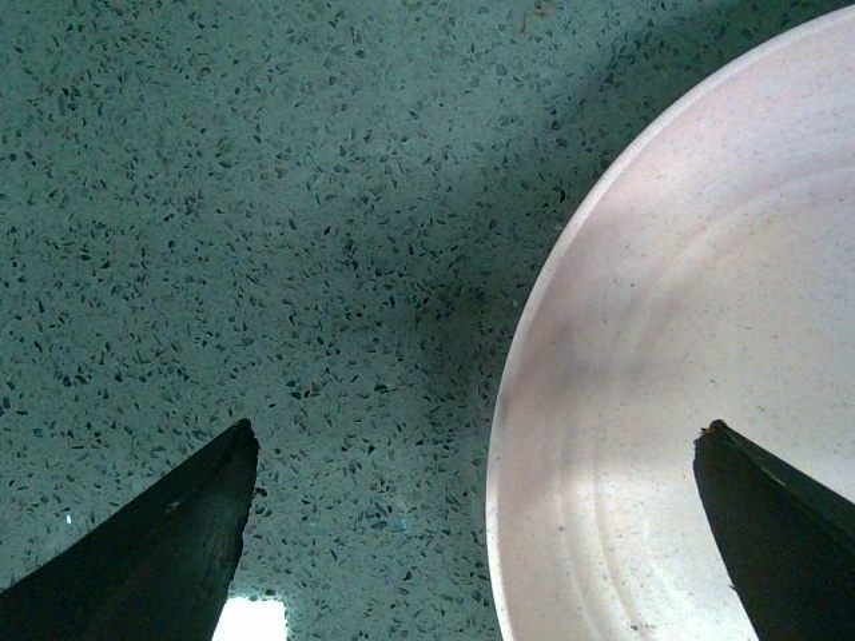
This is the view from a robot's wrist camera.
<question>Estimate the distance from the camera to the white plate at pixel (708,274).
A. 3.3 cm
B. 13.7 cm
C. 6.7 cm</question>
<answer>B</answer>
